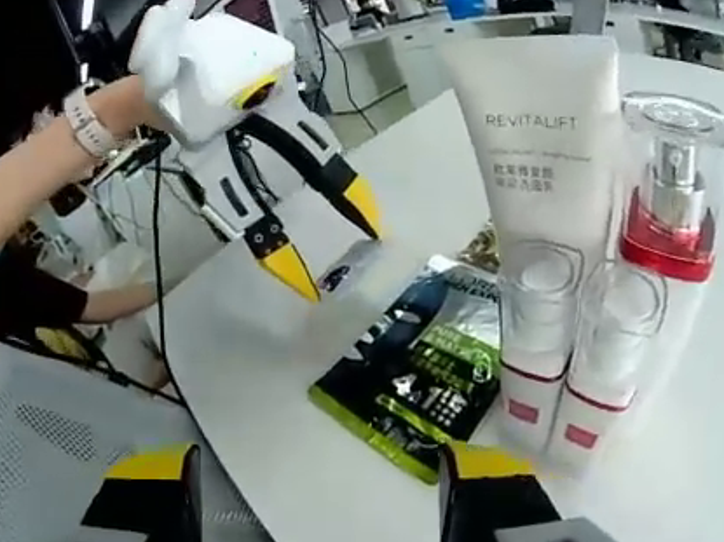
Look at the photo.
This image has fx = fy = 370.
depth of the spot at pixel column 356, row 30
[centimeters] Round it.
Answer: Around 338 cm.
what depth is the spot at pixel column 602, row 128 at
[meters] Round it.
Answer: Around 0.09 m.
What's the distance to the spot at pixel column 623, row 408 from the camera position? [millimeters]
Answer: Around 100 mm.
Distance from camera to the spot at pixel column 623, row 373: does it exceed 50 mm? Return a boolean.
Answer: True
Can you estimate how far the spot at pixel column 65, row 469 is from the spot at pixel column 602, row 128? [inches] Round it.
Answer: Around 12 in.
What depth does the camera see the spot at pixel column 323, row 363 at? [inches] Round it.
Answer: Around 11 in.
